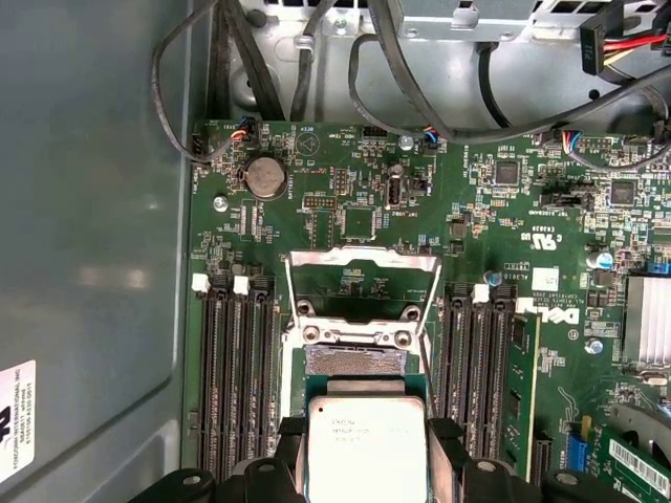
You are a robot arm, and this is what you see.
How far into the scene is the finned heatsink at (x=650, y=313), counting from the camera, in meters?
0.197
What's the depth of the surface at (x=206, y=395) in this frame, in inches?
8.5
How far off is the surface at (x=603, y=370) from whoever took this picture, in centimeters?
20.9
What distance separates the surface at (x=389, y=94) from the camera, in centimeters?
22.6
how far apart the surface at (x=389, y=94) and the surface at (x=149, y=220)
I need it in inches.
5.5
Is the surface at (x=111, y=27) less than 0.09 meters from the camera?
Nope
